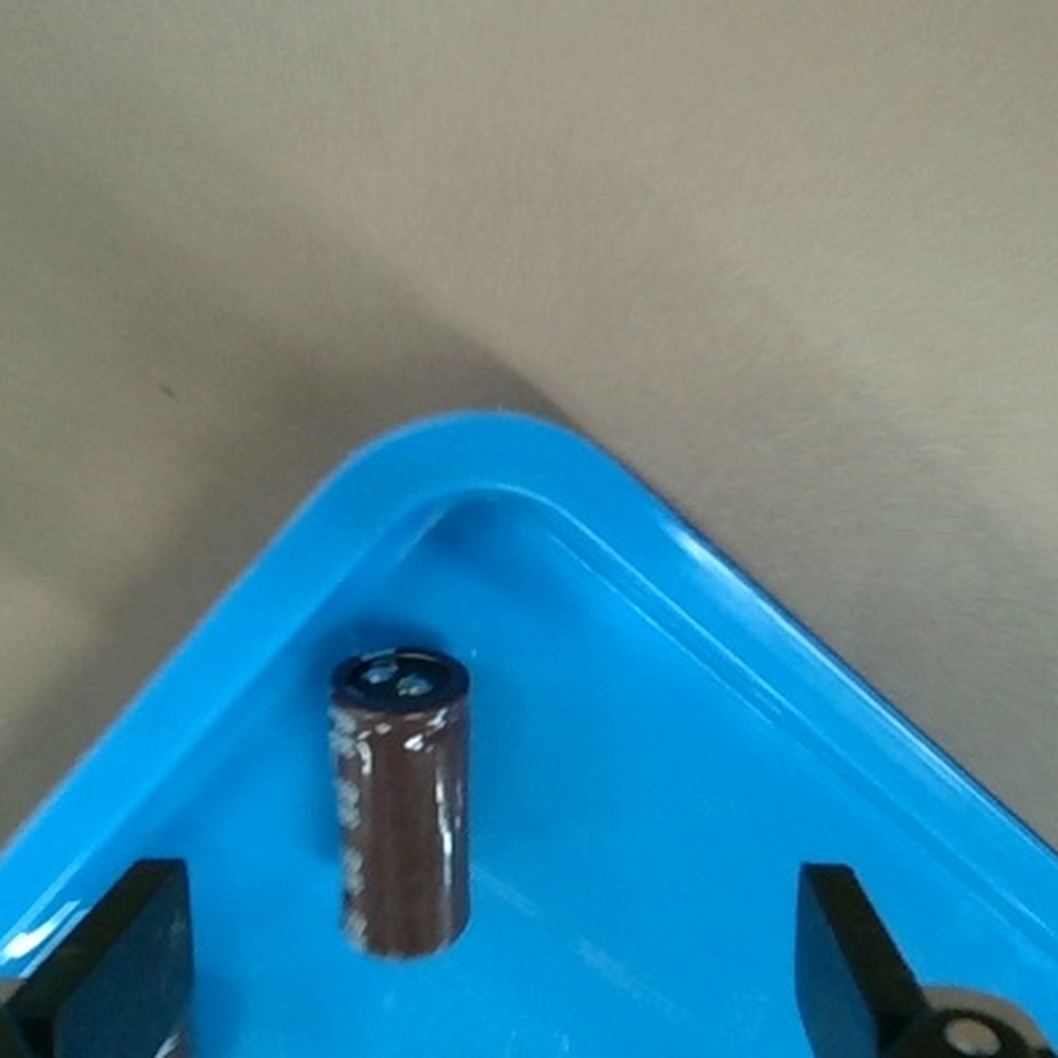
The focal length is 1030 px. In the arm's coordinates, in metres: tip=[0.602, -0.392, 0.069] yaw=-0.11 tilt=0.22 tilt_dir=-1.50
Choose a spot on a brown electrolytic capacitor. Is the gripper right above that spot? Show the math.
Brown electrolytic capacitor: at (402, 801)
Going straight down, the gripper lands at: (498, 708)
Error right in the image ≈ -0.019 m
Error up in the image ≈ -0.005 m
Image right, in the arm's axes = (cos(yaw), sin(yaw)) = (cos(-0.11), sin(-0.11)) = (0.994, -0.110)
Image up, in the arm's axes = (-sin(yaw), cos(yaw)) = (0.110, 0.994)
Move = error right × image right + error up × image up = -0.019 × (0.994, -0.110) + (-0.005) × (0.110, 0.994) = (-0.019, -0.003) m
New position = tip + move = (0.602, -0.392) + (-0.019, -0.003) = (0.583, -0.395) m
Length of the move = √((-0.019)² + (-0.003)²) = 0.019 m
Lined up (within 0.02 m)? 0.019 < 0.02, so yes
